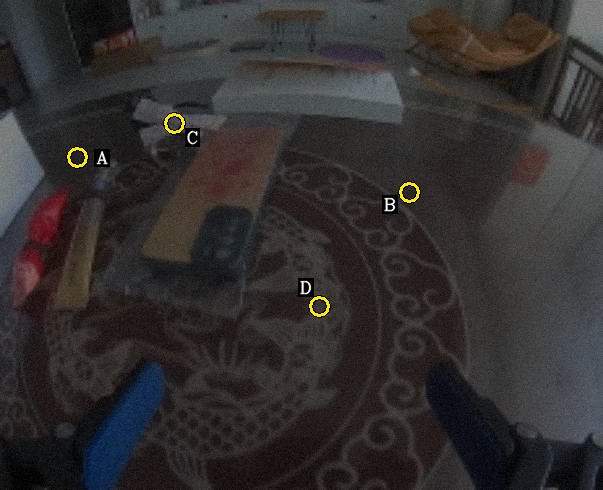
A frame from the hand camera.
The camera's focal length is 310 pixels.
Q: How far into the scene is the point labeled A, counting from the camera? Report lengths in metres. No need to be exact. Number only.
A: 0.29
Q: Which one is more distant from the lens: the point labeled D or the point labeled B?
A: point labeled B
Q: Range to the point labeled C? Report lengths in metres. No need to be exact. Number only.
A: 0.23
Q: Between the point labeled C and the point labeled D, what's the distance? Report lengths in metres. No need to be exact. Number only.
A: 0.19
